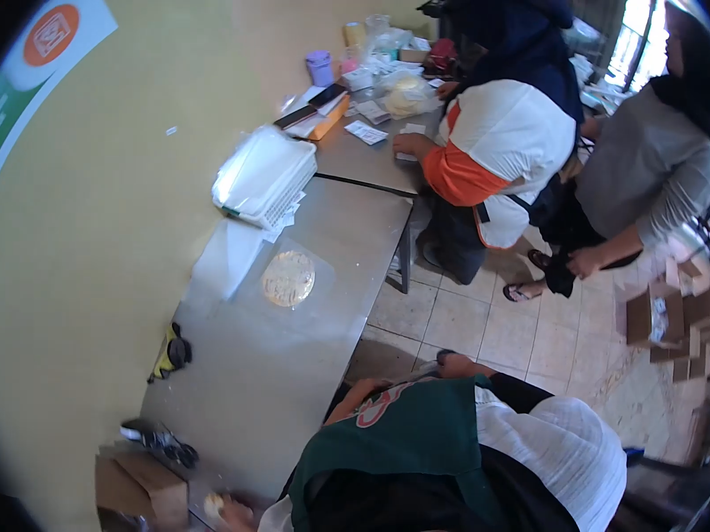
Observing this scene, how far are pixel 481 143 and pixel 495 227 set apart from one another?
0.324m

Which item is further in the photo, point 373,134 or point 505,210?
point 373,134

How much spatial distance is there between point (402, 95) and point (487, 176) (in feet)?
2.187

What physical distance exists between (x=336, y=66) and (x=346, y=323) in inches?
46.12

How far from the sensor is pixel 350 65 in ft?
3.442

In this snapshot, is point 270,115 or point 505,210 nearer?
point 505,210

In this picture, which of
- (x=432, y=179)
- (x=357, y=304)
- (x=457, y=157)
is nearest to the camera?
(x=457, y=157)

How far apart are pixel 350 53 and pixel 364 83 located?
21.6 centimetres

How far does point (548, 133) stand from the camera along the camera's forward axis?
0.381m

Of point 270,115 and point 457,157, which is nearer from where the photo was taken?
point 457,157

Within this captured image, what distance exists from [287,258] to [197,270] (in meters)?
0.329

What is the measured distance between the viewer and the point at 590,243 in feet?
2.043

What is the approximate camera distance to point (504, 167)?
46.3cm

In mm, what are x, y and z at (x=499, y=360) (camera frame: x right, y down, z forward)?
(734, 483, 1192)

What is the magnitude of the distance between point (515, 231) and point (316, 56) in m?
1.013

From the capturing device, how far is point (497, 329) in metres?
1.261

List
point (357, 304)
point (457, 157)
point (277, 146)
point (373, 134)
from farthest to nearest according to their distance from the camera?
point (373, 134), point (277, 146), point (357, 304), point (457, 157)

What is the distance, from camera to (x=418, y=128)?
843 millimetres

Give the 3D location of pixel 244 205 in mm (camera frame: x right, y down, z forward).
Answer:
(-317, -172, 720)

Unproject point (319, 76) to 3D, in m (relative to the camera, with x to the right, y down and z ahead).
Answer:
(-0.159, -0.803, 0.940)

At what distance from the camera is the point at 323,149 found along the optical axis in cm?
93.4

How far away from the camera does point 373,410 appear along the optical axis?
0.919ft

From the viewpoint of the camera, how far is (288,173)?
0.737 m
